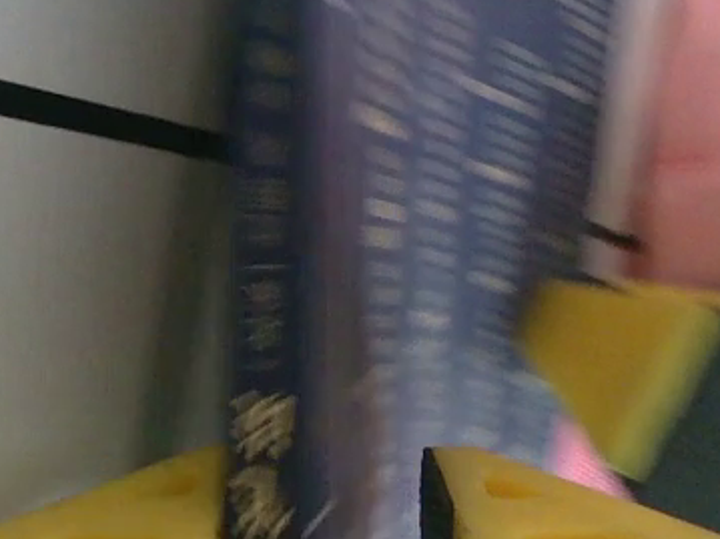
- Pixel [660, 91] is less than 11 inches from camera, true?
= yes
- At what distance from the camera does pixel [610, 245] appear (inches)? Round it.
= 8
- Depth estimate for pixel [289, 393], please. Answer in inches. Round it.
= 3
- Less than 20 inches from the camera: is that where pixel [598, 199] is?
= yes
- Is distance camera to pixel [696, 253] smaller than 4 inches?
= no
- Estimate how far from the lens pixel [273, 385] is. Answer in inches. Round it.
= 3
